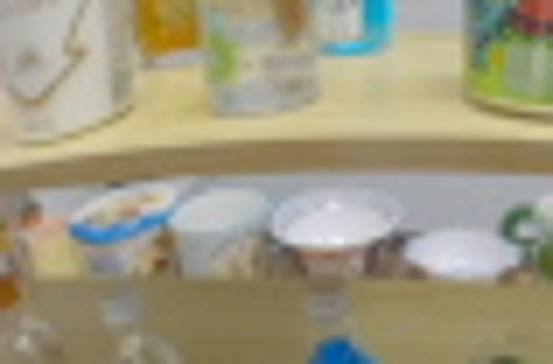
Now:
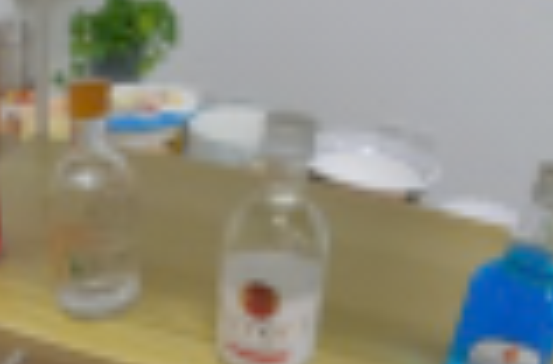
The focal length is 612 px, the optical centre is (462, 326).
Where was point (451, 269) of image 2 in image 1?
hidden
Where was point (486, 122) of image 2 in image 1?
hidden
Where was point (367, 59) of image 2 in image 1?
hidden
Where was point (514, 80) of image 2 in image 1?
hidden
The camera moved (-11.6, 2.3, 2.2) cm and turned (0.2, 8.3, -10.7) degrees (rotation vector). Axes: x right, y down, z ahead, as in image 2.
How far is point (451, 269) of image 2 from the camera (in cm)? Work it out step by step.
Same point in image 1: hidden, so can't triangulate
Depth ≈ 32.9 cm
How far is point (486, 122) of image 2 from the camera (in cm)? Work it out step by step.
Same point in image 1: hidden, so can't triangulate
Depth ≈ 196.2 cm
